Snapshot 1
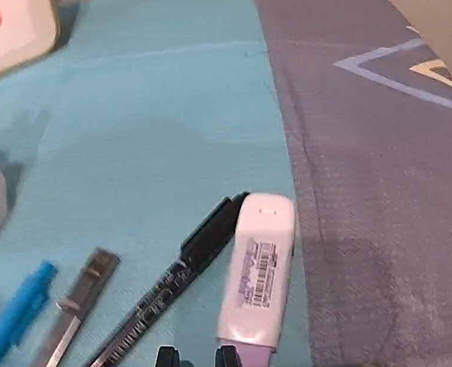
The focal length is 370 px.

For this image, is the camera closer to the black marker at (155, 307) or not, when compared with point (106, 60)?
yep
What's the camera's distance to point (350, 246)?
Its depth is about 0.16 metres.
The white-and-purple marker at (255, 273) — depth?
0.14 metres.
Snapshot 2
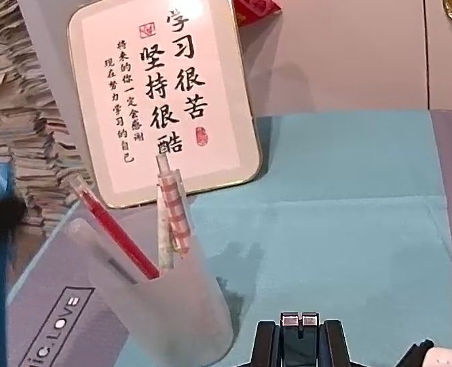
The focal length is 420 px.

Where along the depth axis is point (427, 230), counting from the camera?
It's roughly 0.32 metres from the lens.
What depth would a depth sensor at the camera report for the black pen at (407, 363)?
It's 0.22 metres away.
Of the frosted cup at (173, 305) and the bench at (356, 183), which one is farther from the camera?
I think the bench.
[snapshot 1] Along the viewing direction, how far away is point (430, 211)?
Roughly 0.17 metres from the viewpoint.
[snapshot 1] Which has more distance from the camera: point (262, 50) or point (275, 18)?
Point (275, 18), by depth.
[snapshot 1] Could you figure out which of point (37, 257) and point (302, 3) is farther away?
That's point (302, 3).
